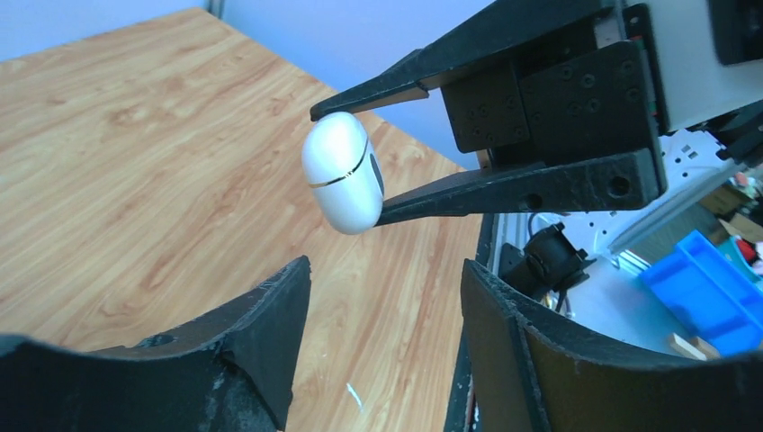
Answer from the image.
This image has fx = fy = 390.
### I'm curious how long the white earbud @ (340, 166) is. In cm, please.
About 4.6cm

### Looking at this photo, what's the depth of the white earbud @ (340, 166) in cm?
About 13.7cm

